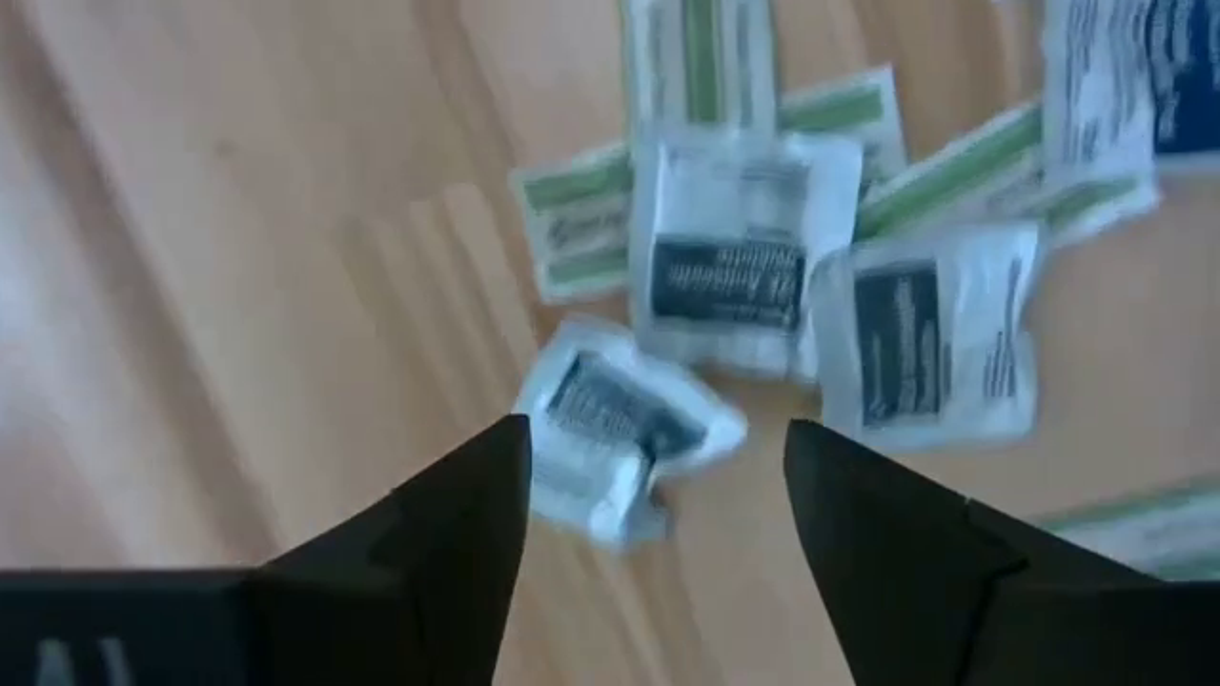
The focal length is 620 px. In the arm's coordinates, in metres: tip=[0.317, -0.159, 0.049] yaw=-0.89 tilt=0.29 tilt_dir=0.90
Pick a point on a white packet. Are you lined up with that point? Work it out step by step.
White packet: pixel (744, 212)
Going straight down, the gripper lands at: (667, 417)
Offset right in the picture: about 0.017 m
Offset up in the picture: about 0.048 m
Picture right, in the arm's axes = (cos(yaw), sin(yaw)) = (cos(-0.89), sin(-0.89)) = (0.629, -0.777)
Picture up, in the arm's axes = (-sin(yaw), cos(yaw)) = (0.777, 0.629)
Move = offset right * picture right + offset up * picture up = 0.017 * (0.629, -0.777) + 0.048 * (0.777, 0.629) = (0.048, 0.017) m
Goal = tip + move = (0.317, -0.159) + (0.048, 0.017) = (0.365, -0.142) m
Distance to move = sqrt(0.048^2 + 0.017^2) = 0.051 m
Lined up (within 0.02 m)? 0.051 >= 0.02, so no
